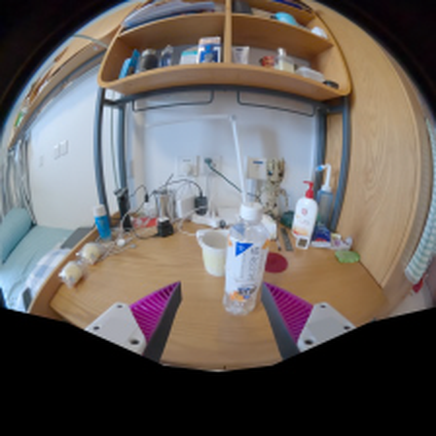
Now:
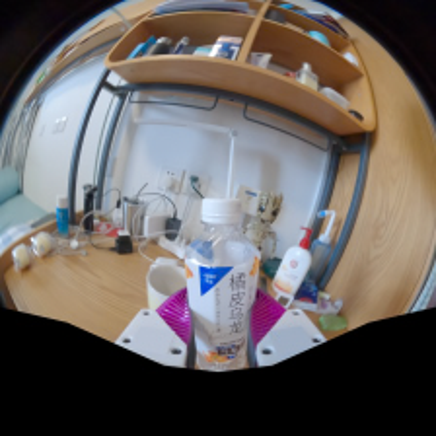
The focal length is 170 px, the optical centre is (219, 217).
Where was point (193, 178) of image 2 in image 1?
[207, 160]
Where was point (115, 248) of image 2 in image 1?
[159, 233]
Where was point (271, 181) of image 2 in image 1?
[272, 149]
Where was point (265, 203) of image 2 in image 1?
[272, 168]
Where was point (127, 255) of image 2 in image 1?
[170, 236]
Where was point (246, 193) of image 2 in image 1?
[254, 163]
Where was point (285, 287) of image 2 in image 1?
[301, 231]
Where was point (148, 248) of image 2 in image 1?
[185, 226]
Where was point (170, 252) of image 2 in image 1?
[204, 224]
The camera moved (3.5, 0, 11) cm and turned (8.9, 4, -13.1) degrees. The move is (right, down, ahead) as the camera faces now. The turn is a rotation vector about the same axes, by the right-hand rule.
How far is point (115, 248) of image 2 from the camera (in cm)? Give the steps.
Match in image 1: (159, 233)
Lens distortion: too large to triangulate
Depth ≈ 39.4 cm
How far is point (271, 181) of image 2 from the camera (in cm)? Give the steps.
Match in image 1: (272, 149)
Lens distortion: too large to triangulate
Depth ≈ 57.5 cm
